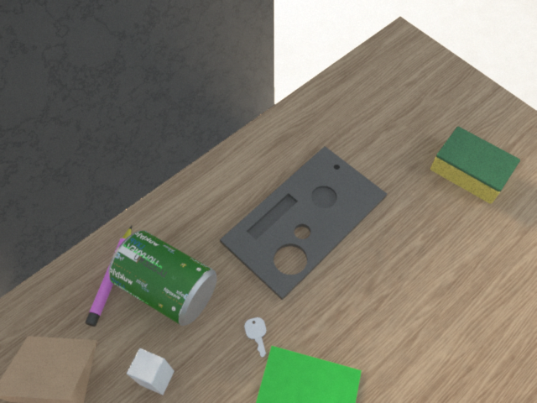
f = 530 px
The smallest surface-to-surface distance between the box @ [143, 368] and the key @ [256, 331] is 9 centimetres.
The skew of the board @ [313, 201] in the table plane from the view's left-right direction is 45°.
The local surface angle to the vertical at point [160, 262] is 82°.
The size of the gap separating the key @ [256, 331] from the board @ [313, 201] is 3 centimetres.
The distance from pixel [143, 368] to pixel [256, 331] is 14 centimetres.
